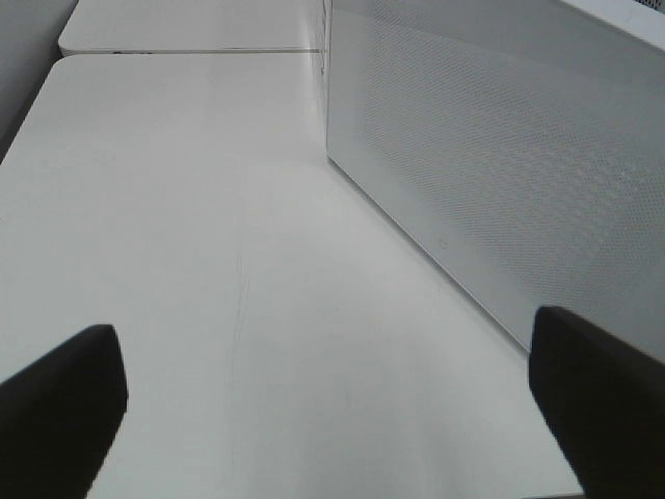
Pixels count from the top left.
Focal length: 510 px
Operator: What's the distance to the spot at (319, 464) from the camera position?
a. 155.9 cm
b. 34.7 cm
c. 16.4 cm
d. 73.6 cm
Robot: b.
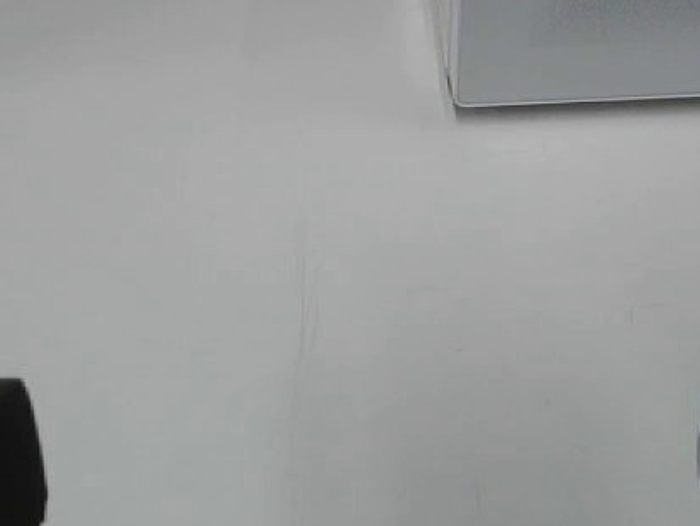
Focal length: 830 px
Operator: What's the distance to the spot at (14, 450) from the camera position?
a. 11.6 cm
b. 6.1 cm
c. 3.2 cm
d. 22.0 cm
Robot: a.
